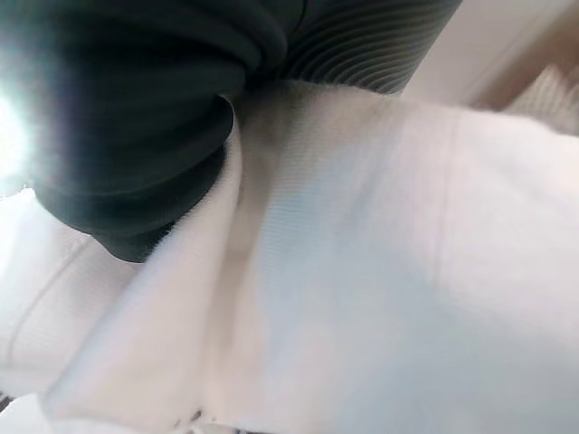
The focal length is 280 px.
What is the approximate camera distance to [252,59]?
0.225 ft

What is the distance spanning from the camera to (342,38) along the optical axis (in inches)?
3.01

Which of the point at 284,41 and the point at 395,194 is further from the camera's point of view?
the point at 284,41

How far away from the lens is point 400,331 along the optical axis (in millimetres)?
51

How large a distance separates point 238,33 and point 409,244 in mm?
55

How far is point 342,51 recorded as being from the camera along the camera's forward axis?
0.080 metres

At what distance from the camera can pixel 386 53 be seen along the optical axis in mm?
83

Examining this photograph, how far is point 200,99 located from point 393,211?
0.156ft

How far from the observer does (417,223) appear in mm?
48

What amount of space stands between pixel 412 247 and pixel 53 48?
0.070 m

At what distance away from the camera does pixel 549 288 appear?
4.5 cm

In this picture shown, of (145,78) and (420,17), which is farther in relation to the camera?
(420,17)

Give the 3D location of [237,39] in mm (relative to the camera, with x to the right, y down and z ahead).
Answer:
(-8, -41, 61)

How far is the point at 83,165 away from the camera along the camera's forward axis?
0.061 meters

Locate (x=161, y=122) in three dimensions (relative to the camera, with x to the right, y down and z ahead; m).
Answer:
(-0.024, -0.023, 0.062)

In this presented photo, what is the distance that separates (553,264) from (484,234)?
0.038ft

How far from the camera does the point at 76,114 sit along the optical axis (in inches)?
2.16

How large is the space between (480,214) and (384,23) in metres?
0.055

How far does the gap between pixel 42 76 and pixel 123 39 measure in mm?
17

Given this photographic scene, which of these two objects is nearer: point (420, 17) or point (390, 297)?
point (390, 297)

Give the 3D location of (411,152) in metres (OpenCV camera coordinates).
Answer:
(0.023, -0.013, 0.048)
